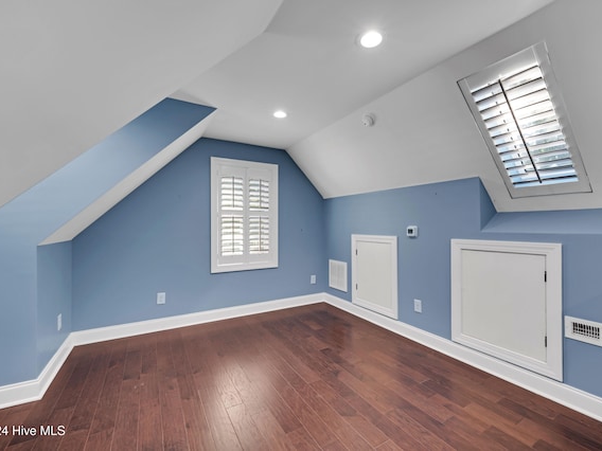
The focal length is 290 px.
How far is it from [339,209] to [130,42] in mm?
3623

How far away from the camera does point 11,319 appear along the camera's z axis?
2109 millimetres

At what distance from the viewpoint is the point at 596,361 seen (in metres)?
1.89

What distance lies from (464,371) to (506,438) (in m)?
0.81

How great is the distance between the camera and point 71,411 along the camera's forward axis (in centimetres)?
205

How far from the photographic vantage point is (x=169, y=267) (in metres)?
3.60

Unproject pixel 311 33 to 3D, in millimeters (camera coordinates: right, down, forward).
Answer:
(65, -1161, 1758)

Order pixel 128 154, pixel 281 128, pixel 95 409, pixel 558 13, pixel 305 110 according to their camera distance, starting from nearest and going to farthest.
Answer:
1. pixel 558 13
2. pixel 95 409
3. pixel 128 154
4. pixel 305 110
5. pixel 281 128

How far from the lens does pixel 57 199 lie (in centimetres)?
222

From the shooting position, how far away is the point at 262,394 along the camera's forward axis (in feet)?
7.23

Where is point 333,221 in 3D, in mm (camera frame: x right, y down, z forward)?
(519, -58, 4572)

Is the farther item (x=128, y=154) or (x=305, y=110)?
(x=305, y=110)

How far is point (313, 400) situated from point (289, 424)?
11.2 inches

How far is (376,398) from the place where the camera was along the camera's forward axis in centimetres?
212

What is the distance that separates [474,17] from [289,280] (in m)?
3.65

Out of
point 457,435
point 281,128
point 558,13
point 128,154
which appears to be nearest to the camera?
point 558,13

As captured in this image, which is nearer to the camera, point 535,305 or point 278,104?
point 535,305

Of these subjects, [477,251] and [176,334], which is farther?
[176,334]

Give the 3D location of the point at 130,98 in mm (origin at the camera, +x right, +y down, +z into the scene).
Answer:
(-784, -586, 1373)

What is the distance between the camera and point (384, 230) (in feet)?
11.9

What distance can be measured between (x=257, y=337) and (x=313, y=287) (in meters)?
1.54

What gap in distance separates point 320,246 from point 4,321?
358 centimetres

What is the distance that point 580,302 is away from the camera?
6.45 feet
